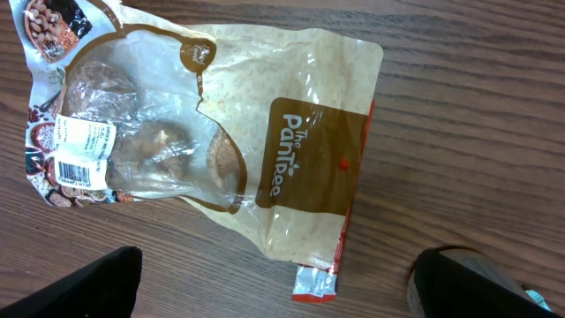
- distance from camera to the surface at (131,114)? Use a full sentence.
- The camera is separated from the surface at (131,114) by 0.188 m.
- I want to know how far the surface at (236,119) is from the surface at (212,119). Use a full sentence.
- The vector from the surface at (236,119) to the surface at (212,119) has a length of 0.016 m.
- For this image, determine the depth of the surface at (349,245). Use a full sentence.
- Seen from the camera, the surface at (349,245) lies at a depth of 0.212 m.
